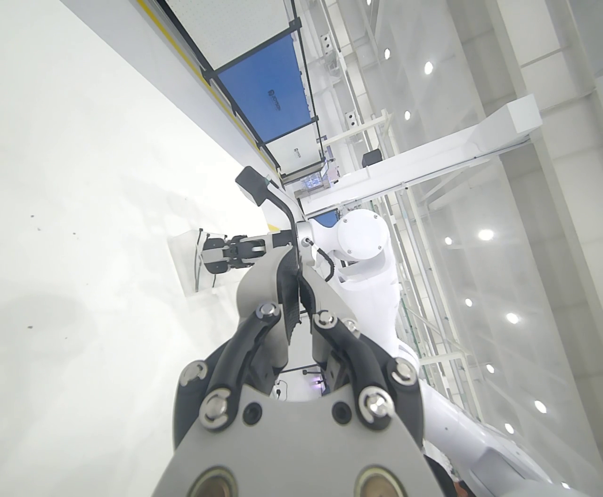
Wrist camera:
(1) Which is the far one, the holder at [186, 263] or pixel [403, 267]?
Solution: pixel [403, 267]
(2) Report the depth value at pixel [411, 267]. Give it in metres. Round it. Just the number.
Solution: 5.4
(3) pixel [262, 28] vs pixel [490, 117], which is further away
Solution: pixel [490, 117]
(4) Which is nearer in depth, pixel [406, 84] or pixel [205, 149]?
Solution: pixel [205, 149]
